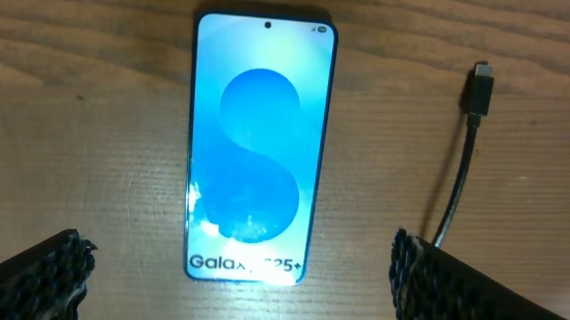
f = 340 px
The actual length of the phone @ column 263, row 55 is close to 154 mm.
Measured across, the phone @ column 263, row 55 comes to 73 mm.
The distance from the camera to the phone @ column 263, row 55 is 176 mm.
